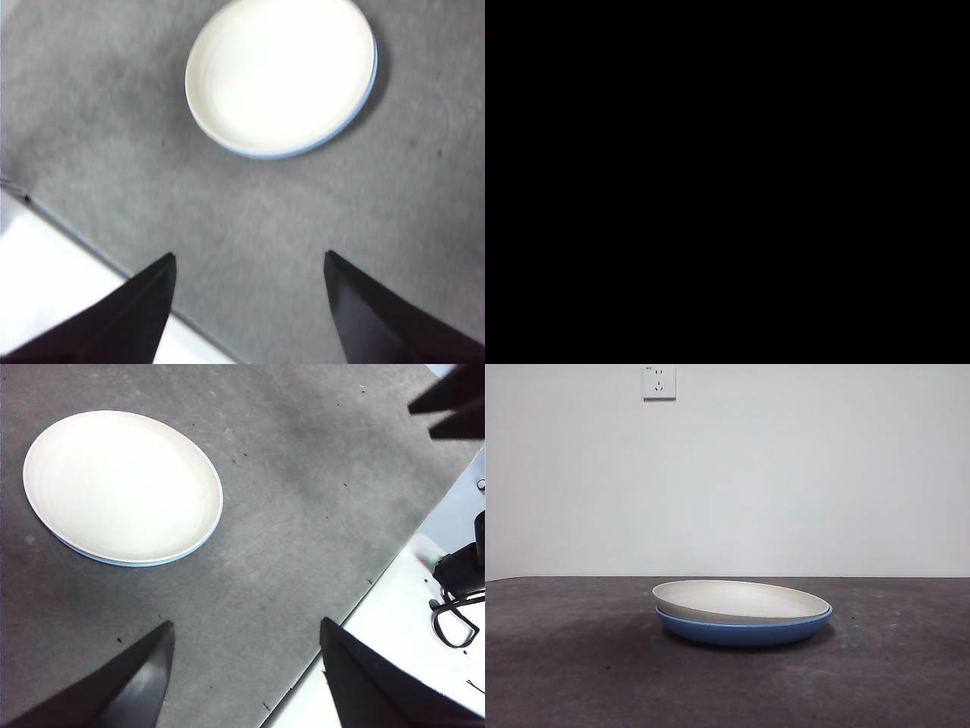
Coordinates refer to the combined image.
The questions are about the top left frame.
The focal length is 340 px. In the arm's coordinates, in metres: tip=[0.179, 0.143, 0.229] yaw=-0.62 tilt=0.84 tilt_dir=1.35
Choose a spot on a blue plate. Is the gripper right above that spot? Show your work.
Blue plate: at (362, 103)
Spot straight below the gripper: (341, 297)
Error right in the image ≈ 0.040 m
Error up in the image ≈ 0.171 m
Image right, in the arm's axes = (cos(yaw), sin(yaw)) = (cos(-0.62), sin(-0.62)) = (0.814, -0.581)
Image up, in the arm's axes = (-sin(yaw), cos(yaw)) = (0.581, 0.814)
Move = error right × image right + error up × image up = 0.040 × (0.814, -0.581) + 0.171 × (0.581, 0.814) = (0.132, 0.116) m
New position = tip + move = (0.179, 0.143) + (0.132, 0.116) = (0.311, 0.259) m
Distance to move = √(0.132² + 0.116²) = 0.176 m
Lined up (within 0.02 m)? 0.176 ≥ 0.02, so no
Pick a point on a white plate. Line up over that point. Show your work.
White plate: at (281, 71)
Spot straight below the gripper: (341, 297)
Error right in the image ≈ -0.042 m
Error up in the image ≈ 0.241 m
Image right, in the arm's axes = (cos(yaw), sin(yaw)) = (cos(-0.62), sin(-0.62)) = (0.814, -0.581)
Image up, in the arm's axes = (-sin(yaw), cos(yaw)) = (0.581, 0.814)
Move = error right × image right + error up × image up = -0.042 × (0.814, -0.581) + 0.241 × (0.581, 0.814) = (0.106, 0.221) m
New position = tip + move = (0.179, 0.143) + (0.106, 0.221) = (0.285, 0.364) m
Distance to move = √(0.106² + 0.221²) = 0.245 m
Lined up to begin with (within 0.02 m)? 0.245 ≥ 0.02, so no
